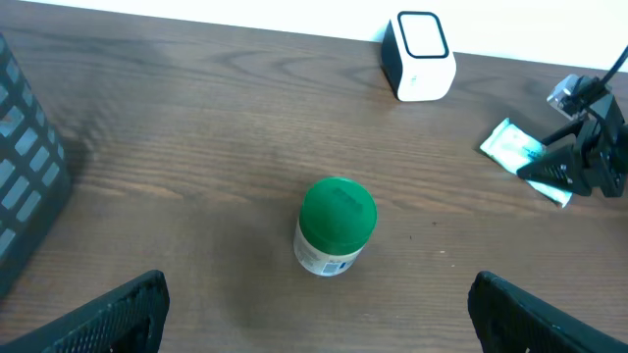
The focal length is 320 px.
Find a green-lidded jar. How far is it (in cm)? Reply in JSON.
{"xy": [337, 222], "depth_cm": 26.6}
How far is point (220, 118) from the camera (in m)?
0.425
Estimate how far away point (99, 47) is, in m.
0.471
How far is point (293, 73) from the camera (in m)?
0.501
